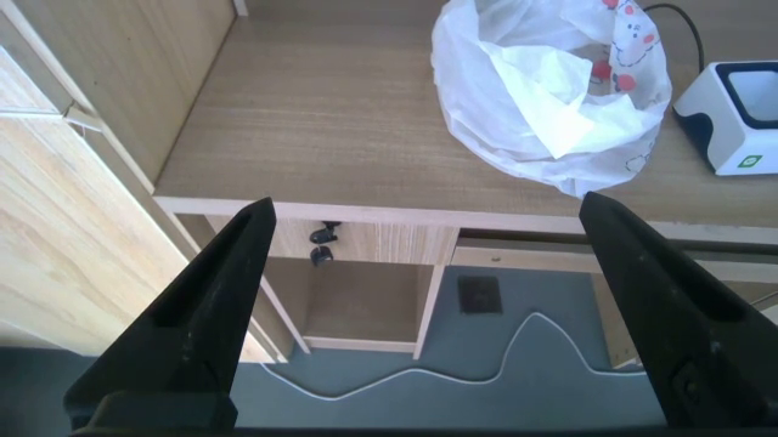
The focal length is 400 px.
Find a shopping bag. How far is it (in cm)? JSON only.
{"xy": [548, 98], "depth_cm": 34.8}
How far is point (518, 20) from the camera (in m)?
0.505
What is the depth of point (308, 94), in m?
0.474
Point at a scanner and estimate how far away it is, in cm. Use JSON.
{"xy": [742, 115], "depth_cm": 39.6}
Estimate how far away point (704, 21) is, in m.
0.605
